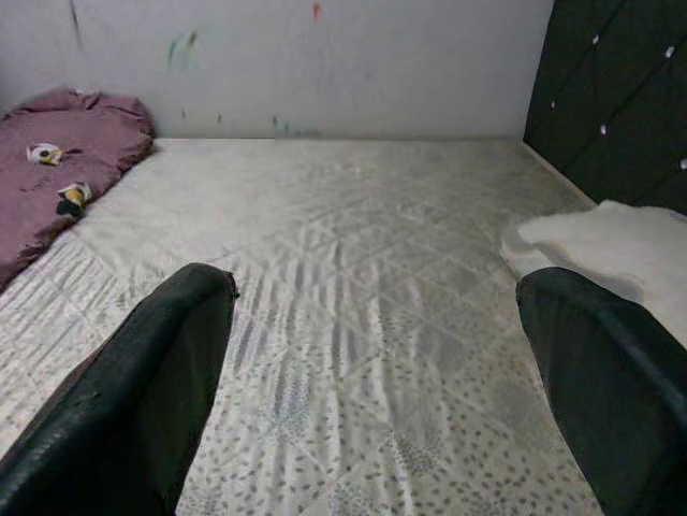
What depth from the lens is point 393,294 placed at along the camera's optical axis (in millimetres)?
765

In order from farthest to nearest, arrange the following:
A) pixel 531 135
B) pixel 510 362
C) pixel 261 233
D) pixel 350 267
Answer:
pixel 531 135, pixel 261 233, pixel 350 267, pixel 510 362

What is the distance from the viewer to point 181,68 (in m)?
1.386

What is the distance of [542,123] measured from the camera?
1.325 metres

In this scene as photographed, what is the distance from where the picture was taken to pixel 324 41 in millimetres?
1347

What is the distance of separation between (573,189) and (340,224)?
25.03 inches

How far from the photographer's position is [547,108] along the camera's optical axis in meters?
1.296

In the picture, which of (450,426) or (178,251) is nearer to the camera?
(450,426)

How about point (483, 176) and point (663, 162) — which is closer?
point (663, 162)

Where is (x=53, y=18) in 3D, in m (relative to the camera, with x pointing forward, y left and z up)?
(1.311, 0.876, 0.712)

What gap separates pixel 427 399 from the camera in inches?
22.67

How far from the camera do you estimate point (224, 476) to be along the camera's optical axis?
0.483m

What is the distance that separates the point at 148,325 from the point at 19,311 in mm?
830

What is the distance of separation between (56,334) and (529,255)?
765 millimetres

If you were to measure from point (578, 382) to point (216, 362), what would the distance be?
71 mm

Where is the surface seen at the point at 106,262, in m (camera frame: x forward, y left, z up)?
(0.842, 0.460, -0.014)

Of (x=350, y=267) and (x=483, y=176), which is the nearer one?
(x=350, y=267)

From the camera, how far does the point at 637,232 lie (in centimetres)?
63.9

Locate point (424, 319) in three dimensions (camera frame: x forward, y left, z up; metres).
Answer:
(0.711, -0.130, -0.104)

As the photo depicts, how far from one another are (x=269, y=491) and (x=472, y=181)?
958 millimetres

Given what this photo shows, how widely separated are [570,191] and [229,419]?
1.013m

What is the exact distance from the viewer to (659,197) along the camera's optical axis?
874mm

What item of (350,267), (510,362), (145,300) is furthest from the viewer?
(350,267)
